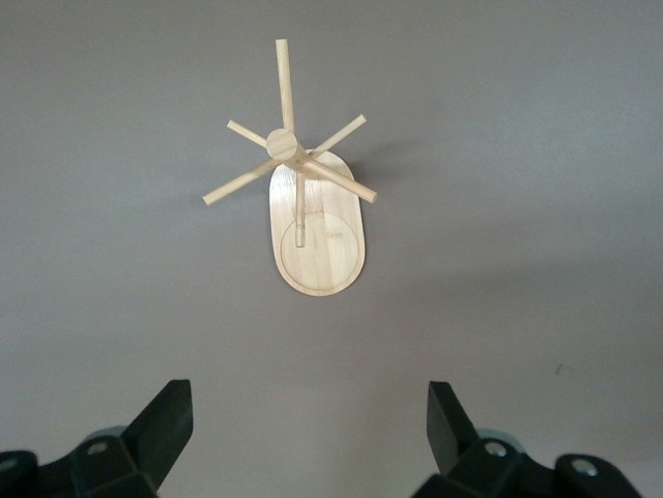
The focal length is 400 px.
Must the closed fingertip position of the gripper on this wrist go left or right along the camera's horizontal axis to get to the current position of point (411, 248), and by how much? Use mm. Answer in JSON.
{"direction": "right", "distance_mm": 128}

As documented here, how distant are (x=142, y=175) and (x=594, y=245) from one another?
698mm

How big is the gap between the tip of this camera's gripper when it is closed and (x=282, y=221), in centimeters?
45.9

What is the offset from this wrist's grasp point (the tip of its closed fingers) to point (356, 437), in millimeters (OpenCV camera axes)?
(47, 239, 491)

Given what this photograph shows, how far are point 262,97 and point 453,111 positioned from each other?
0.282 m

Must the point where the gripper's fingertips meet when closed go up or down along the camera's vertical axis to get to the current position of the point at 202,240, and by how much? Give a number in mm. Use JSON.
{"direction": "up", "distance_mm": 83}

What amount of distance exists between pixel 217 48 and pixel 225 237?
278mm

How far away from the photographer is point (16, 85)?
596 millimetres

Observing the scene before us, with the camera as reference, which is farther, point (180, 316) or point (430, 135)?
point (180, 316)

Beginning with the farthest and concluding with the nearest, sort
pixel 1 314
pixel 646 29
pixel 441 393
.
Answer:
pixel 1 314
pixel 646 29
pixel 441 393

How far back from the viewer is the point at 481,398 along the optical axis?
0.643 meters

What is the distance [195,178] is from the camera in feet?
1.999

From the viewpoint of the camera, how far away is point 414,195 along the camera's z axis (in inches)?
23.82

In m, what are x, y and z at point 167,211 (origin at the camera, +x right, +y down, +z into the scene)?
(-0.258, -0.065, 0.616)

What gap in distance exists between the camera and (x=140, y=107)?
597 millimetres

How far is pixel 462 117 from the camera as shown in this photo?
0.589 metres

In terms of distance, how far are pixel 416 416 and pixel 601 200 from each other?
439 millimetres

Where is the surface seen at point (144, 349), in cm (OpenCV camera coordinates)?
(-30.7, 15.4, 64.4)

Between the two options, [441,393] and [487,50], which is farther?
[487,50]

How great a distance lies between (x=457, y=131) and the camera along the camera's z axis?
0.592 m

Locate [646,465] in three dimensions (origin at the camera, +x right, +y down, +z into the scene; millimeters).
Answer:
(508, 344, 650)

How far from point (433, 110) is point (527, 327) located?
364 millimetres

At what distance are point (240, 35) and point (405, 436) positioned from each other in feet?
2.198

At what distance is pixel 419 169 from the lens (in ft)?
1.970

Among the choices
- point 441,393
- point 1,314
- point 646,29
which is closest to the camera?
point 441,393

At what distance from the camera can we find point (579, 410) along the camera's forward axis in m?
0.641
